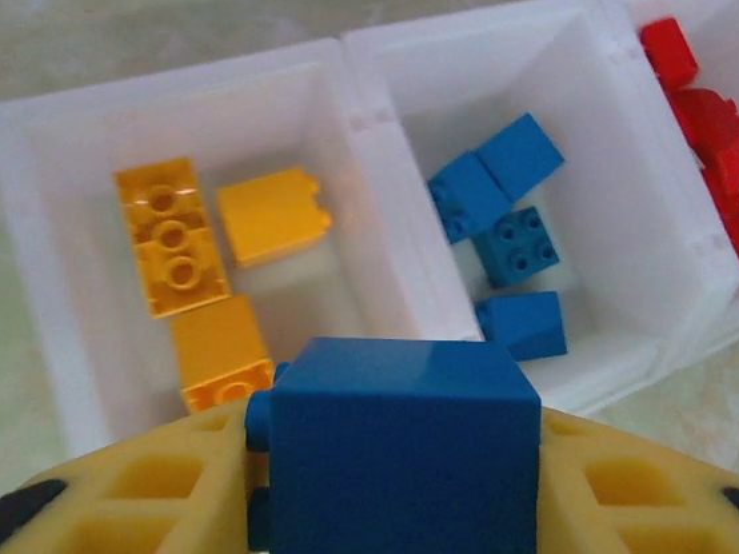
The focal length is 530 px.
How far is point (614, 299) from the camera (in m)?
0.265
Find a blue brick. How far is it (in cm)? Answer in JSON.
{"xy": [406, 441], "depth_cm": 6.7}
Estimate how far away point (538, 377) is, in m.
0.240
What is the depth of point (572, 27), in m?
0.235
